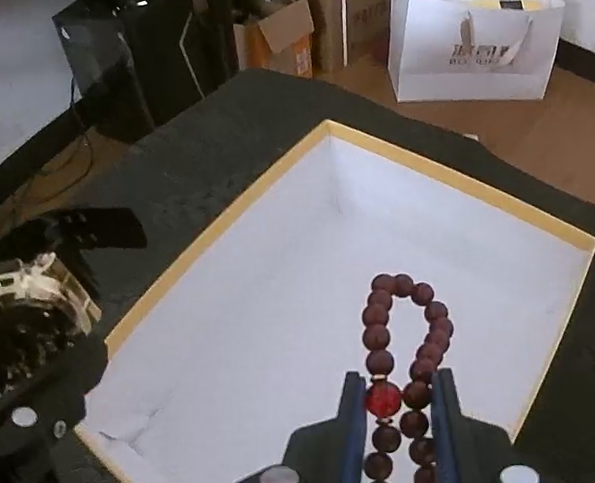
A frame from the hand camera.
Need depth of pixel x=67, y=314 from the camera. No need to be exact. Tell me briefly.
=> 5 inches, roughly.
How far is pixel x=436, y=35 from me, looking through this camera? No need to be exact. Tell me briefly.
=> About 44 inches from the camera.
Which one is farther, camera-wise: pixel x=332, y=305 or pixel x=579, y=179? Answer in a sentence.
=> Pixel x=579, y=179 is more distant.
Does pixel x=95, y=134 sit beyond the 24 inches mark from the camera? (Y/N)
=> Y
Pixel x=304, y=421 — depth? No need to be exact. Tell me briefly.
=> Estimated at 14 inches.
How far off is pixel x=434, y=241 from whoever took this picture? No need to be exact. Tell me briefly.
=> Depth: 16 inches.
